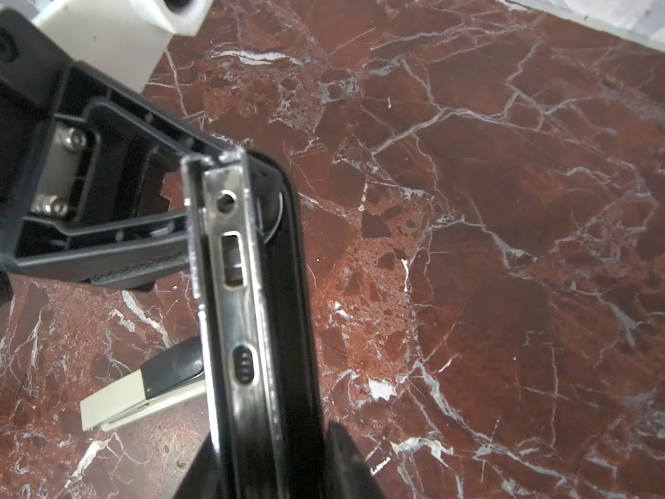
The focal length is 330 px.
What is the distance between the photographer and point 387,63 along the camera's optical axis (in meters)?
0.37

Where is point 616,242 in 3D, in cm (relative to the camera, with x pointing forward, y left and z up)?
(29.8, -21.3, 0.5)

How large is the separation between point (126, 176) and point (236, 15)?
0.41m

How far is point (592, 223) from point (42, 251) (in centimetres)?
36.2

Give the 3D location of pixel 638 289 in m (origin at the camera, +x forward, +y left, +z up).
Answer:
(0.287, -0.218, -0.027)

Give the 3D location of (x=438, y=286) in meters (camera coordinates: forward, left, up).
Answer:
(0.297, -0.084, -0.029)

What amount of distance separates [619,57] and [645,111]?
5.5 cm

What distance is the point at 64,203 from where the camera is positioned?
0.294ft

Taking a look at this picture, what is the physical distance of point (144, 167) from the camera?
114mm

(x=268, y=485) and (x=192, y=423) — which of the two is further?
(x=192, y=423)

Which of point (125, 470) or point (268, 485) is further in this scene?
point (125, 470)

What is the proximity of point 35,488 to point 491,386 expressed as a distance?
1.333 feet

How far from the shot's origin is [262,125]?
36.1 centimetres

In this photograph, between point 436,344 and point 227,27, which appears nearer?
point 436,344

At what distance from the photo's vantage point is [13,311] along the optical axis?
0.32m

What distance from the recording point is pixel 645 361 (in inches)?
10.74

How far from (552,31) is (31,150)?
1.441 feet

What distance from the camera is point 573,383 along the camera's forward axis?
0.27 m

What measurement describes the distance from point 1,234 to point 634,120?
0.43m

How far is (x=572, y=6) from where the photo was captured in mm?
388

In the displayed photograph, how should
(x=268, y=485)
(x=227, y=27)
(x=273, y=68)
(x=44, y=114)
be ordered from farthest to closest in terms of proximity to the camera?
(x=227, y=27)
(x=273, y=68)
(x=44, y=114)
(x=268, y=485)

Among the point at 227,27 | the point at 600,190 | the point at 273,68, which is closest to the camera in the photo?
the point at 600,190

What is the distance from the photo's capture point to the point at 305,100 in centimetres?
36.6
